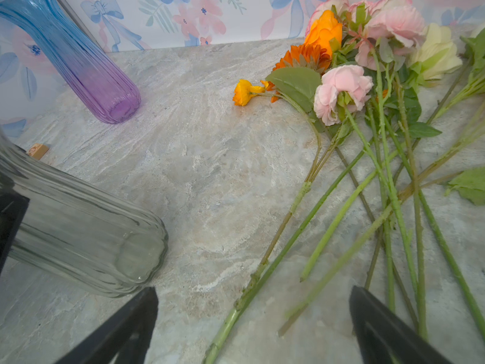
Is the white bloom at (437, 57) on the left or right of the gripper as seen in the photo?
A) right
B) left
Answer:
A)
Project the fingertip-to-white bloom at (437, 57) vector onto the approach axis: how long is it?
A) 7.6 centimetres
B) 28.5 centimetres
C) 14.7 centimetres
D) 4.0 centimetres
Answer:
B)
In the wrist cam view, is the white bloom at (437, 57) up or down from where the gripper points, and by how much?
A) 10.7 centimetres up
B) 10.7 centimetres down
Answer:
A)
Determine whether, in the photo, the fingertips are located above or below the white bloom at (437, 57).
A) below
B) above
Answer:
A)
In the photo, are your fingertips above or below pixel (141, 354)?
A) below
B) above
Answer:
B)
